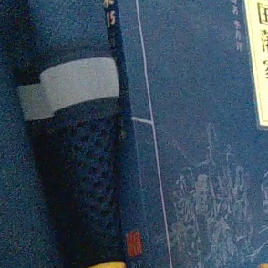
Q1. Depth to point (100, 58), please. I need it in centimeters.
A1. Roughly 10.0 cm from the viewpoint.

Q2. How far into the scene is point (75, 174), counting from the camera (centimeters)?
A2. It's roughly 10.3 cm from the lens.

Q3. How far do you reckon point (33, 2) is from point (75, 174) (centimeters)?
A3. I get 4.6 cm.

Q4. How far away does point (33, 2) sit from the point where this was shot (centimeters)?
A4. The camera is 9.7 cm from point (33, 2).

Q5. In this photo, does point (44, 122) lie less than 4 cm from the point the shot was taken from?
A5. no

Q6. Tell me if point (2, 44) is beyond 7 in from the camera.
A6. no

